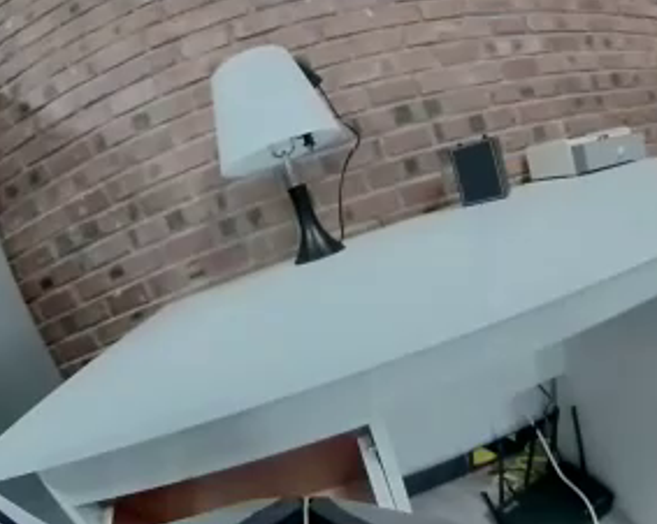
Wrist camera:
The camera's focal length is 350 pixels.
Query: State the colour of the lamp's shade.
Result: The lampshade is white.
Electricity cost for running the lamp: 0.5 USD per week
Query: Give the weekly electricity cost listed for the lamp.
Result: 0.5 USD per week
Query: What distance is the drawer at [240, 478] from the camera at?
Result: 30 cm
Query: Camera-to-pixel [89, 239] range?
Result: 70 cm
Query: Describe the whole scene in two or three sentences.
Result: A white desk stands against a brick wall, with a lamp, a small dark rectangular object and a pale box-like item on top. A drawer at the front of the desk is open, showing a reddish-brown interior. Below the desk on the right there are some dark items and a white cable.
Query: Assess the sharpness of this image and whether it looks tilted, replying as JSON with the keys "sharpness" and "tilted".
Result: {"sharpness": "slightly blurry", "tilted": true}
